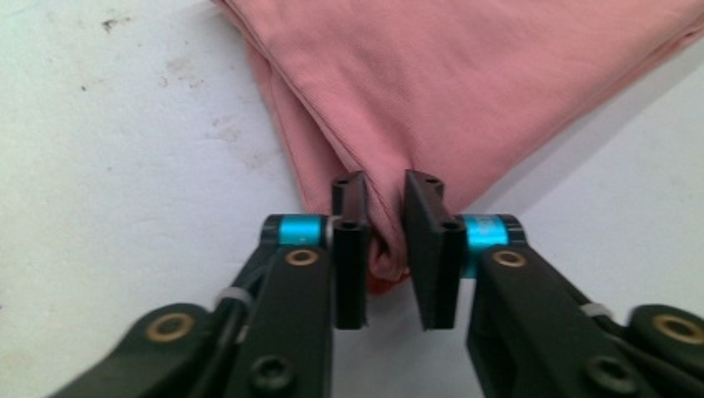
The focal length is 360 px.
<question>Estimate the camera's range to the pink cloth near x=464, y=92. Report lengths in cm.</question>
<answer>It's 12.5 centimetres away.</answer>
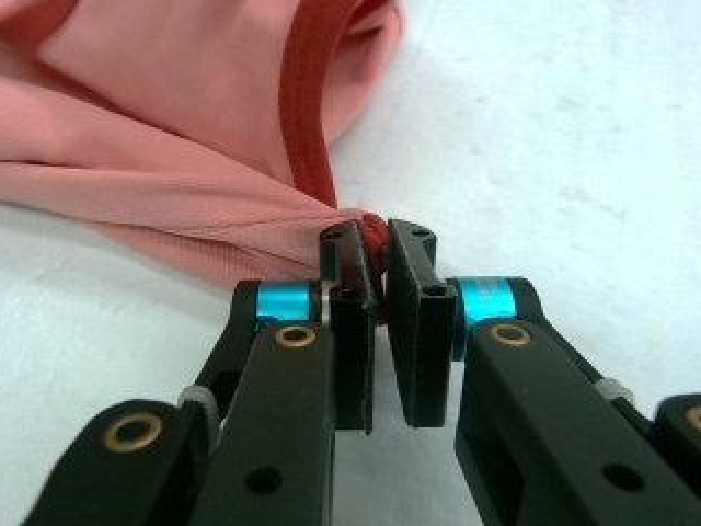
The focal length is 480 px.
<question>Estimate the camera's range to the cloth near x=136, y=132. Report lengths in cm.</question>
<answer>It's 13.0 centimetres away.</answer>
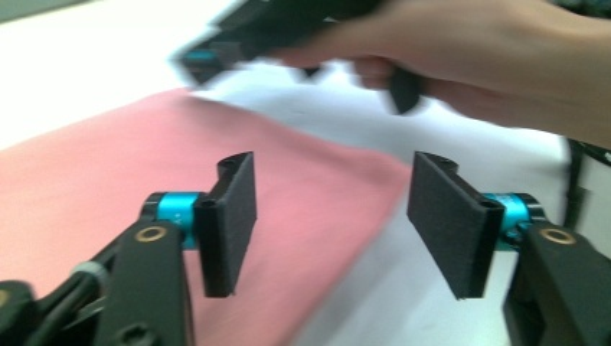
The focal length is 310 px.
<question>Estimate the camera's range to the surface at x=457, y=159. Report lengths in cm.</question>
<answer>It's 20.8 centimetres away.</answer>
